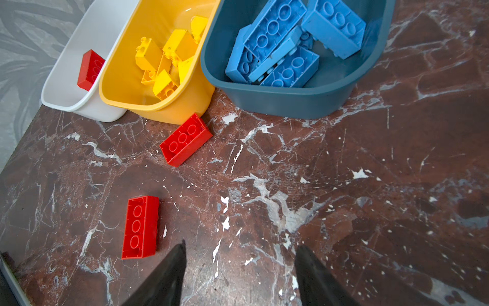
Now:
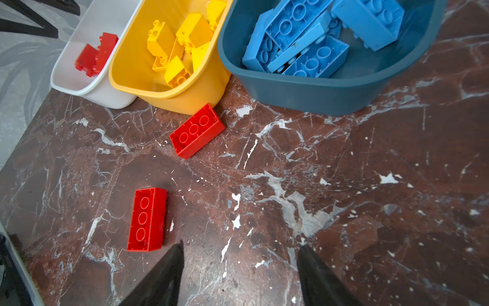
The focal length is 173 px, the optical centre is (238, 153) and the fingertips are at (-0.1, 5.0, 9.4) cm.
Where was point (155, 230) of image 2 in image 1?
[148, 236]
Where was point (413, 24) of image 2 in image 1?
[371, 35]
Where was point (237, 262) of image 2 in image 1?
[228, 261]
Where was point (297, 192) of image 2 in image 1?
[280, 192]
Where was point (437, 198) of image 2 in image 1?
[401, 188]
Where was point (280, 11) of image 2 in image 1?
[256, 27]
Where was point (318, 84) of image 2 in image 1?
[292, 93]
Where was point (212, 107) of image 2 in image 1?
[199, 116]
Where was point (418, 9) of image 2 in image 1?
[376, 22]
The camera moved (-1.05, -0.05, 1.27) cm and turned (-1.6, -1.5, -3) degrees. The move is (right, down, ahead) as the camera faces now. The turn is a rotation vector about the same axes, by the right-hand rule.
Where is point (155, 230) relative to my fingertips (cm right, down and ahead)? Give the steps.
Same point in image 1: (148, 236)
Lens distortion: small
Without the rotation = (148, 236) rotated by (1.6, 1.5, 3) degrees = (151, 225)
Disparity in y = 225 − 230 = -5 px, too small to triangulate
Depth by eye ≈ 19.4 cm
Right of the camera ≈ -9.3 cm
Down from the camera ≈ 8.0 cm
From the fingertips = (right, down, depth) − fingertips = (-9.3, 8.0, 19.4) − (-0.1, 5.0, 9.4) = (-9.2, 3.0, 10.0) cm
Between the fingers? no
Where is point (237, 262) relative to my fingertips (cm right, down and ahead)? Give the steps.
Same point in image 1: (228, 261)
Lens distortion: small
Without the rotation = (228, 261) rotated by (1.6, 1.5, 3) degrees = (227, 254)
Disparity in x = 227 − 237 = -10 px
Pixels from centre = 227 − 238 = -11 px
Depth = (focal length × move right − pixels from centre × move ahead) ÷ disparity = (173 × (-1.05) − (-11) × 1.27) ÷ (-10) = (-181.65 − (-13.97)) ÷ (-10) = -167.68 ÷ (-10) = 16.8 cm
Right of the camera ≈ 0.0 cm
Down from the camera ≈ 9.8 cm
From the fingertips = (right, down, depth) − fingertips = (0.0, 9.8, 16.8) − (-0.1, 5.0, 9.4) = (0.1, 4.8, 7.4) cm
Between the fingers? no
